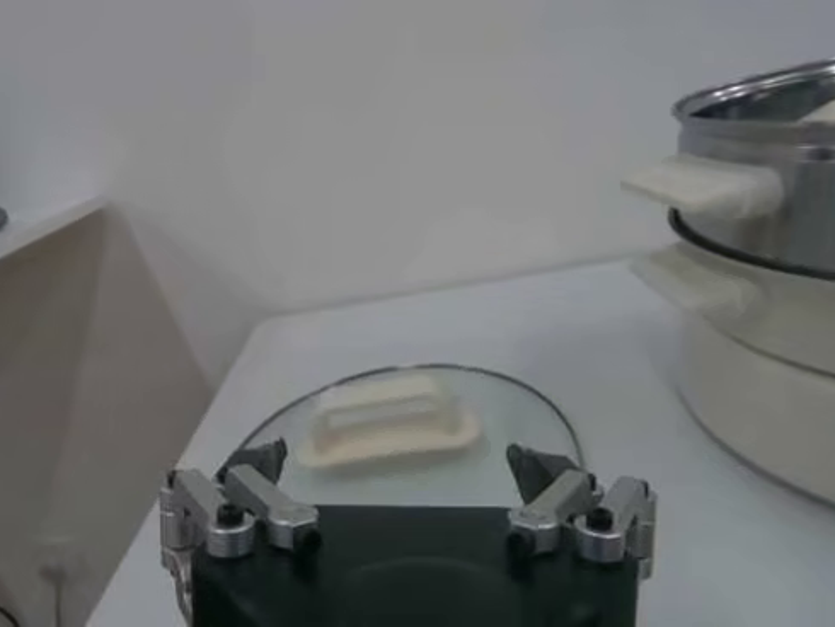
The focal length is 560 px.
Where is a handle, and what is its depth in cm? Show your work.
Location: (702, 186)
Edge pixels: (632, 174), (782, 199)
Apparent span = √((782 − 632)² + (199 − 174)²) = 152 px
Physical span ≈ 8.2 cm
Depth = focal length × physical span ÷ apparent span = 560 × 8.2 ÷ 152 = 30.2 cm
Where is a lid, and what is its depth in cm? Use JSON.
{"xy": [399, 437], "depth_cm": 41.6}
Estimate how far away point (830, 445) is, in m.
0.30
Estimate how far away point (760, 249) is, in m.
0.29
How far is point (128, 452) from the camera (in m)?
0.91
